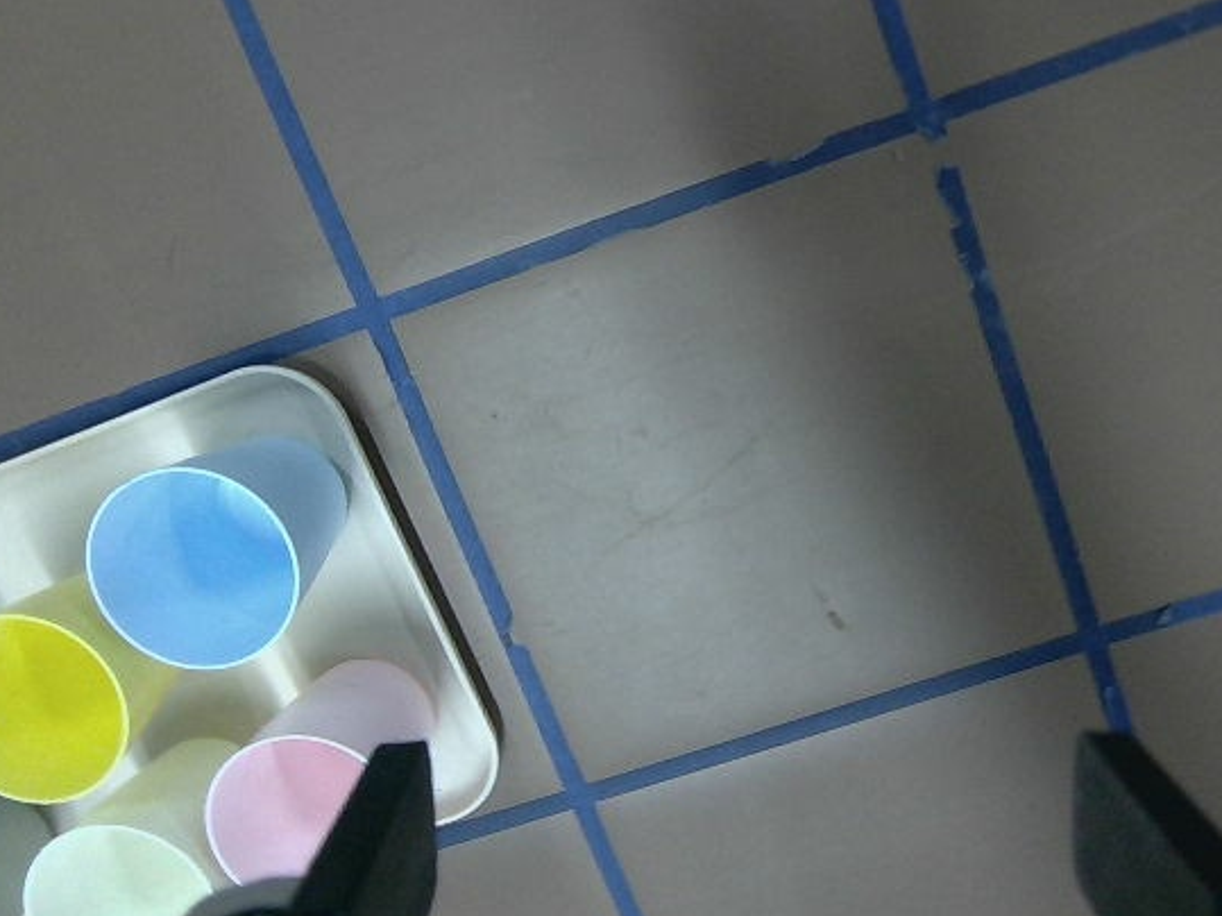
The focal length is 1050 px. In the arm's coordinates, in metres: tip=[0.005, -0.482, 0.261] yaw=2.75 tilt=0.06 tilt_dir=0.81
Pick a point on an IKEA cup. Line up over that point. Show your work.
IKEA cup: at (209, 547)
Going straight down, the gripper lands at: (716, 402)
Gap right in the image ≈ -0.210 m
Gap up in the image ≈ -0.053 m
Image right, in the arm's axes = (cos(yaw), sin(yaw)) = (cos(2.75), sin(2.75)) = (-0.924, 0.382)
Image up, in the arm's axes = (-sin(yaw), cos(yaw)) = (-0.382, -0.924)
Move = gap right * image right + gap up * image up = -0.210 * (-0.924, 0.382) + (-0.053) * (-0.382, -0.924) = (0.214, -0.031) m
New position = tip + move = (0.005, -0.482) + (0.214, -0.031) = (0.219, -0.513) m
Distance to move = sqrt(0.214^2 + (-0.031)^2) = 0.216 m
Lined up before moving (within 0.02 m)? 0.216 >= 0.02, so no
